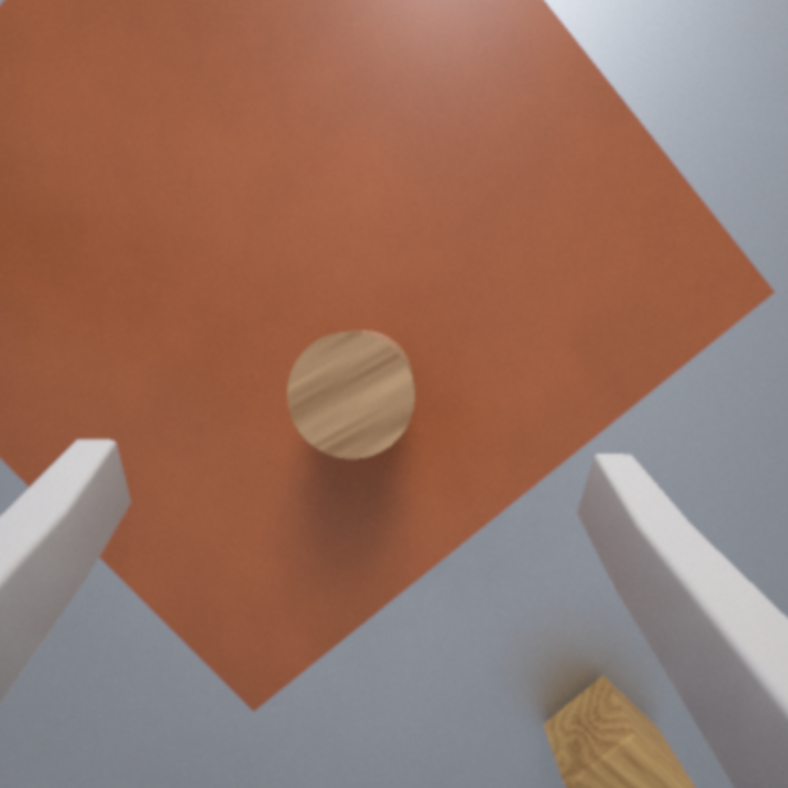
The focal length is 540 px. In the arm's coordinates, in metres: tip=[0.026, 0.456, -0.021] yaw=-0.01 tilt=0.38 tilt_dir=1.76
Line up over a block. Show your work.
Block: at (616, 760)
Where the gripper would land: (372, 434)
Gap right in the image ≈ 0.095 m
Gap up in the image ≈ -0.123 m
Image right, in the arm's axes = (cos(yaw), sin(yaw)) = (cos(-0.01), sin(-0.01)) = (1.000, -0.010)
Image up, in the arm's axes = (-sin(yaw), cos(yaw)) = (0.010, 1.000)
Move = gap right * image right + gap up * image up = 0.095 * (1.000, -0.010) + (-0.123) * (0.010, 1.000) = (0.094, -0.124) m
Target = tip + move = (0.026, 0.456) + (0.094, -0.124) = (0.120, 0.332) m
Distance to move = sqrt(0.094^2 + (-0.124)^2) = 0.156 m
Already lined up (within 0.02 m)? 0.156 >= 0.02, so no
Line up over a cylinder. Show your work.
Cylinder: at (351, 393)
Where the gripper would land: (372, 434)
Gap right in the image ≈ -0.006 m
Gap up in the image ≈ 0.012 m
Image right, in the arm's axes = (cos(yaw), sin(yaw)) = (cos(-0.01), sin(-0.01)) = (1.000, -0.010)
Image up, in the arm's axes = (-sin(yaw), cos(yaw)) = (0.010, 1.000)
Move = gap right * image right + gap up * image up = -0.006 * (1.000, -0.010) + 0.012 * (0.010, 1.000) = (-0.006, 0.012) m
Target = tip + move = (0.026, 0.456) + (-0.006, 0.012) = (0.020, 0.468) m
Distance to move = sqrt((-0.006)^2 + 0.012^2) = 0.013 m
Already lined up (within 0.02 m)? 0.013 < 0.02, so yes
